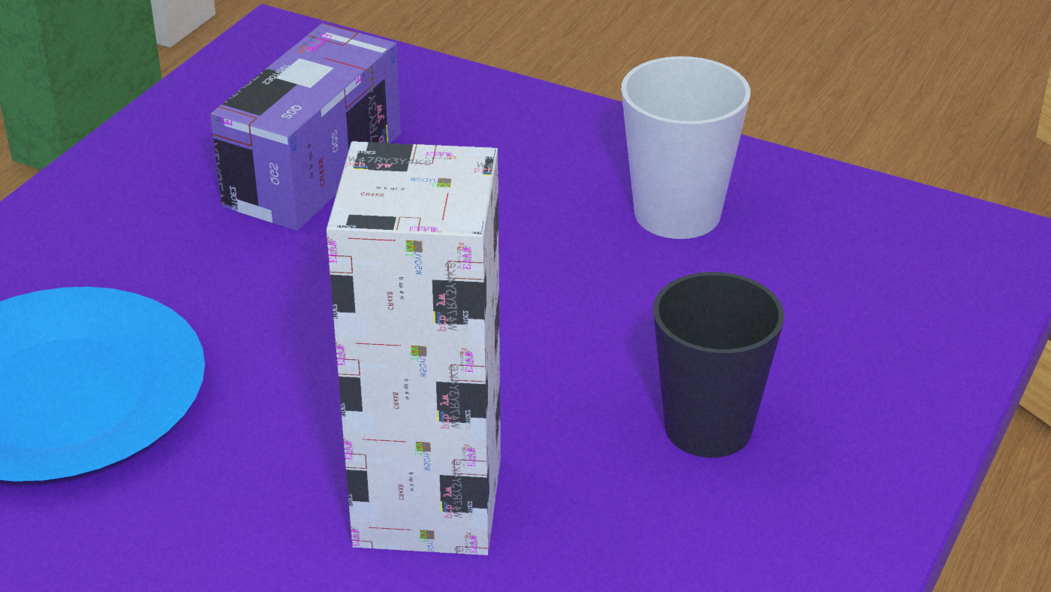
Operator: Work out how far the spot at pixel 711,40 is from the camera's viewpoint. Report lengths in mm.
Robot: roughly 2685 mm
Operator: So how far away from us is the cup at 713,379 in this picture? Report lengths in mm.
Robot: roughly 939 mm
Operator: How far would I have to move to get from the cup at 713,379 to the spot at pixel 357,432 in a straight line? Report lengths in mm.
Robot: roughly 193 mm
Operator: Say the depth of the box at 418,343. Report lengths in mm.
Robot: roughly 840 mm
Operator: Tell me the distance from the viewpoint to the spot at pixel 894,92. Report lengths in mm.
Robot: roughly 2567 mm
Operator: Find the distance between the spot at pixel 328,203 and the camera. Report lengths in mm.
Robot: roughly 1177 mm
